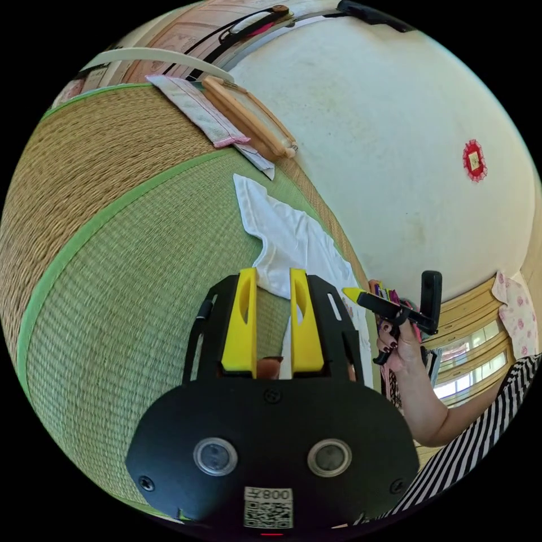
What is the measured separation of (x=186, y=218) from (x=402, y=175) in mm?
944

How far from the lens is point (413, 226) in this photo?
2.411ft

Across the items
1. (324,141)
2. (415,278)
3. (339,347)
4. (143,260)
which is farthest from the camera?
(415,278)

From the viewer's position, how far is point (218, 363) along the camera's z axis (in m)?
0.06

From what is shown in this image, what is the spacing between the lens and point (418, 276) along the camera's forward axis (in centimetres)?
102.8

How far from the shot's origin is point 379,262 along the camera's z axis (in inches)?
40.03

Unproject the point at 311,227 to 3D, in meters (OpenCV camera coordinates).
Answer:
(0.105, -0.140, 0.440)

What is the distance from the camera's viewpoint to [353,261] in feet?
2.69

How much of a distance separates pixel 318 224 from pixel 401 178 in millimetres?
609

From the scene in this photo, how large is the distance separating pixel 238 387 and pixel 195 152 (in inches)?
11.96

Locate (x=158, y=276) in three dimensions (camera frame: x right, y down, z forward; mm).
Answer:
(-101, 0, 118)

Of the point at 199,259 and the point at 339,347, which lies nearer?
the point at 339,347

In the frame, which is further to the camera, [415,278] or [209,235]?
[415,278]

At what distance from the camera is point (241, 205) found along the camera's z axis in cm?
23.5

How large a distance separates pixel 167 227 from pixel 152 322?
0.09 m

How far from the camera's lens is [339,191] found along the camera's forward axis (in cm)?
72.3

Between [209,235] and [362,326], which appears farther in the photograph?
[362,326]

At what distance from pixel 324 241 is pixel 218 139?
15.74 inches

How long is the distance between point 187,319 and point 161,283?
3.8 centimetres

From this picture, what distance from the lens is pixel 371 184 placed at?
2.127ft

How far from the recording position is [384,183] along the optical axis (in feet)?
2.03

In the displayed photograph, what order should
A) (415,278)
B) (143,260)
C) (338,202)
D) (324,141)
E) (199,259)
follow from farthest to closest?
(415,278) > (338,202) > (324,141) > (199,259) > (143,260)

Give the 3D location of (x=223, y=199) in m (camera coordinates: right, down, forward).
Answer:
(-0.076, -0.114, 0.213)
